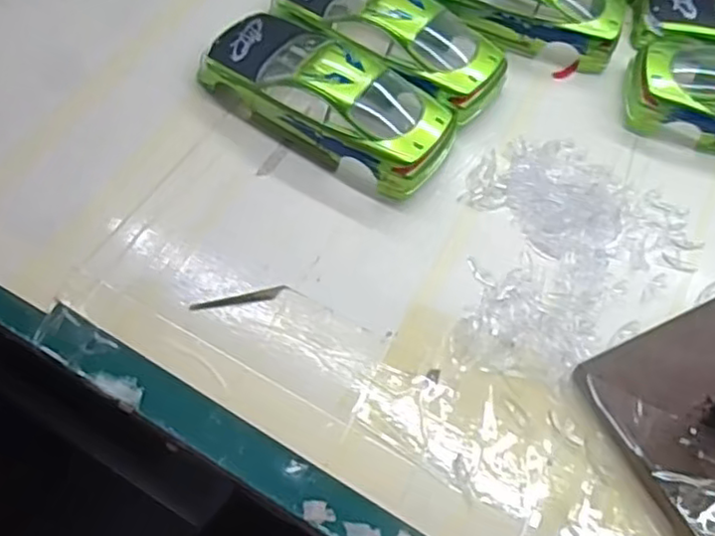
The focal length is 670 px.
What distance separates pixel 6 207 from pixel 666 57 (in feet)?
1.080

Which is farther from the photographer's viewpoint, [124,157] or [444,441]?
[124,157]

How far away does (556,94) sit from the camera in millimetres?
352

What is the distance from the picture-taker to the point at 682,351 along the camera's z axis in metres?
0.274

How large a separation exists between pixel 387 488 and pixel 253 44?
213 millimetres

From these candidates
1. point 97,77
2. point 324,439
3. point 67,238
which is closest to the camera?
point 324,439

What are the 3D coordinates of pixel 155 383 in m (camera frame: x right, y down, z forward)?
(-0.079, 0.044, 0.263)

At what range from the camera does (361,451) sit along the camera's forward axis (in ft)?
0.846

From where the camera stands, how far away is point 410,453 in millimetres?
259

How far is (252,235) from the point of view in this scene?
0.297 metres

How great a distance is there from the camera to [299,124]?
30.8 cm

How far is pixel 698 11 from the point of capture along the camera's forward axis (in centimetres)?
35.4

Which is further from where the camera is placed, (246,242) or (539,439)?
(246,242)

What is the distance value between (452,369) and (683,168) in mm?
166

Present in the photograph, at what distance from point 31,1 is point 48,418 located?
0.550 meters

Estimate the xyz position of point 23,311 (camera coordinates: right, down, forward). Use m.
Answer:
(-0.135, 0.017, 0.272)

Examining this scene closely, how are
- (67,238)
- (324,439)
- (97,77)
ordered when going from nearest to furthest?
(324,439)
(67,238)
(97,77)

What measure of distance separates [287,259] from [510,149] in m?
0.126

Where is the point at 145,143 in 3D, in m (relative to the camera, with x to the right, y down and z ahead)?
(-0.102, -0.060, 0.316)

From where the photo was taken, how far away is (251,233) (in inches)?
11.71

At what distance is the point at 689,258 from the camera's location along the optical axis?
1.006ft

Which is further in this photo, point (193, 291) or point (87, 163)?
point (87, 163)

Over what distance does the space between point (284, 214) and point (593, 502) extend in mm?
172
